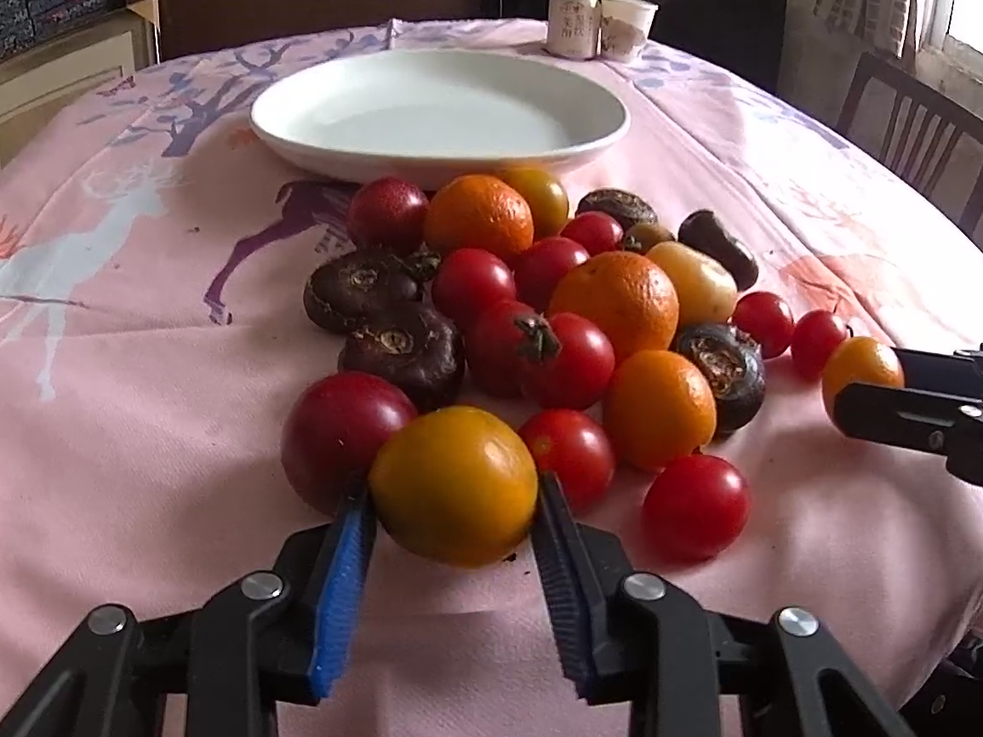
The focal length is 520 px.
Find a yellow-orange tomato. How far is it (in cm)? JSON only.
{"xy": [455, 447], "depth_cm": 10.3}
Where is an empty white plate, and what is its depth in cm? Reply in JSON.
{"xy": [438, 162], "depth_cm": 23.7}
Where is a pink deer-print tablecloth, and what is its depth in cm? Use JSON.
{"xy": [77, 438], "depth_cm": 15.7}
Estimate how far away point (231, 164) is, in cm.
32.1
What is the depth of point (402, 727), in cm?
9.5
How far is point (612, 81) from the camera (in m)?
0.485
